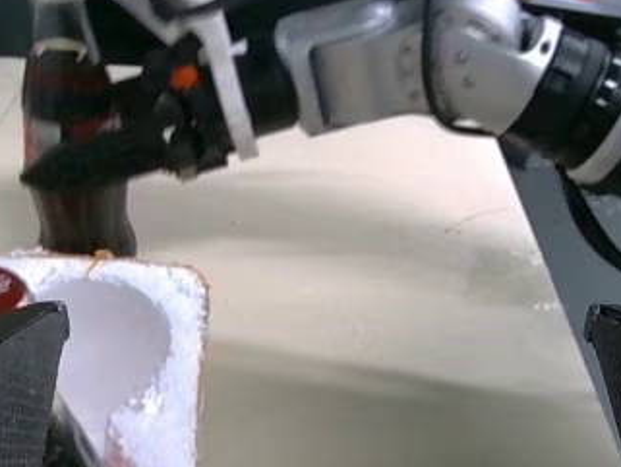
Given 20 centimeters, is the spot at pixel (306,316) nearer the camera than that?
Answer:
no
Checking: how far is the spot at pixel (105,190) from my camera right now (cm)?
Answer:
38.6 centimeters
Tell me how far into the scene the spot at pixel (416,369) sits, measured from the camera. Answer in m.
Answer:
0.403 meters
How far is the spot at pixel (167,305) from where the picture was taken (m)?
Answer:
0.281 meters
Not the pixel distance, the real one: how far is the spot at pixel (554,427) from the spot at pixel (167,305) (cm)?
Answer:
21.0 centimeters
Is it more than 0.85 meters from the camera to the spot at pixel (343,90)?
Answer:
no
